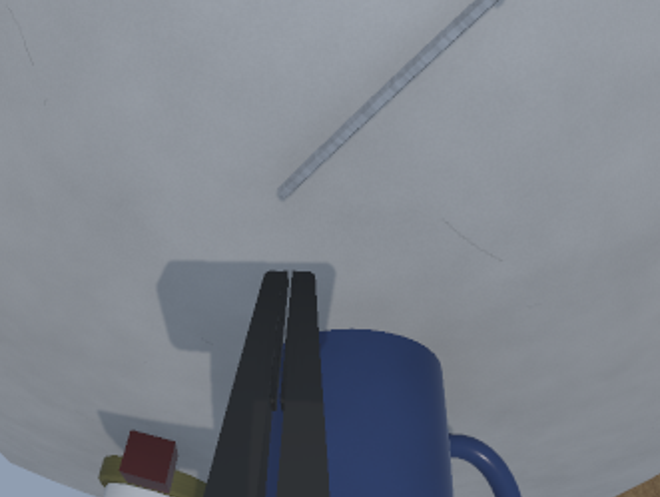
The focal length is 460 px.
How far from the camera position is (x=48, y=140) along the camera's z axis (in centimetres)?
10.2

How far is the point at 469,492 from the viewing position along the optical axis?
301 mm

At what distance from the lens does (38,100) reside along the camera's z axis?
0.09 meters

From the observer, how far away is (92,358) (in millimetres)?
182

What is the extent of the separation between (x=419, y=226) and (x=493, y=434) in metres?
0.16

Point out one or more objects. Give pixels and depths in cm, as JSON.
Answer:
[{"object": "cube", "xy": [148, 462], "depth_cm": 23.2}, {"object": "hex key", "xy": [429, 50], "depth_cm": 8.0}]

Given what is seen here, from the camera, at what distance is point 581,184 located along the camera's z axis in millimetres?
103

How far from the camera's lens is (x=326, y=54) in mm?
85

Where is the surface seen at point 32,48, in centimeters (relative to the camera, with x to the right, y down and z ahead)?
(-7.0, -4.4, 8.4)

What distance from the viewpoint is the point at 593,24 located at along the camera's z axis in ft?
0.24

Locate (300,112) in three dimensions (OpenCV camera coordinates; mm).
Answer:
(-6, -29, 94)

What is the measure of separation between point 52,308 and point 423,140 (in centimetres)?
15.2

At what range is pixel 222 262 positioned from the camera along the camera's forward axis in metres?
0.13
